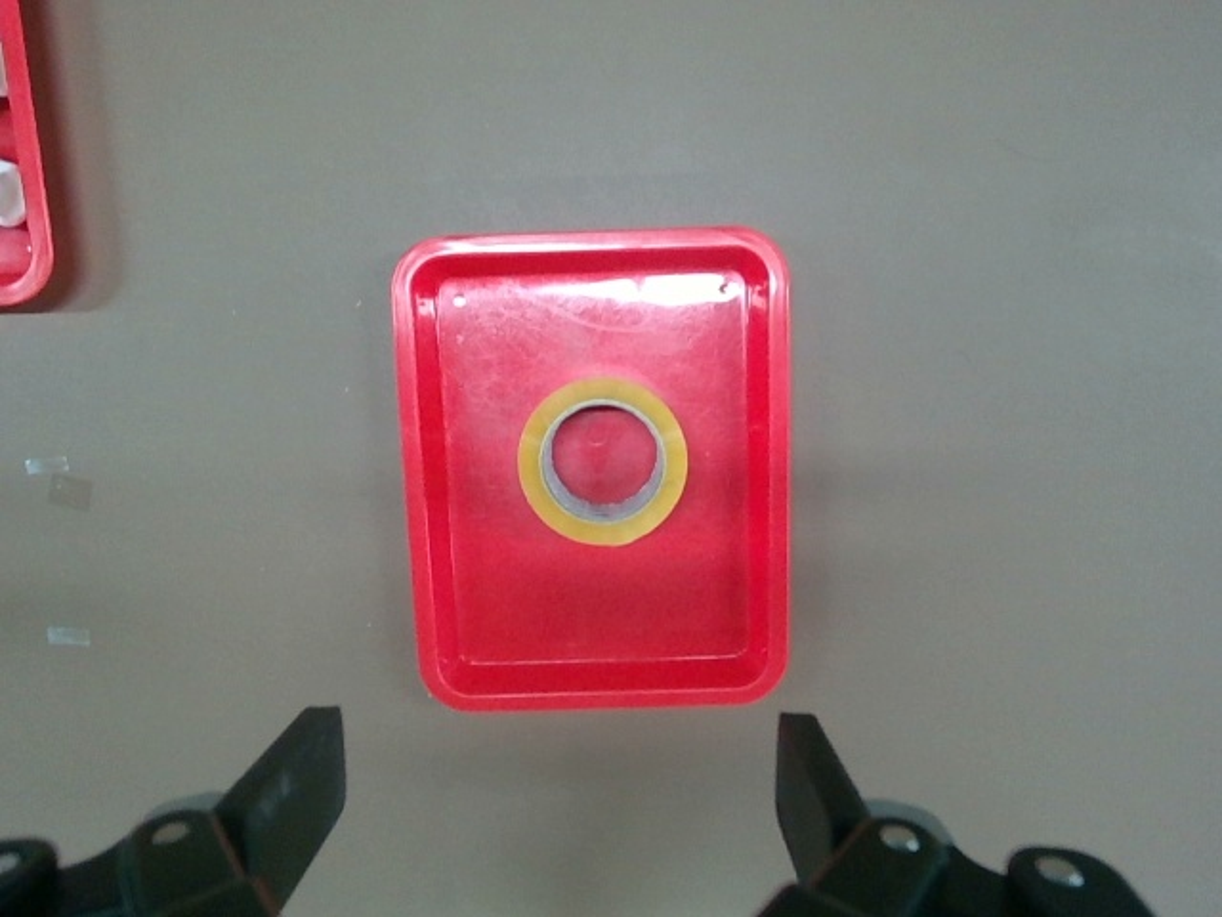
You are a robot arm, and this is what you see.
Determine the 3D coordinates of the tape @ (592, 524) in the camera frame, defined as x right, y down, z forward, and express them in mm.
[-15, 42, 492]
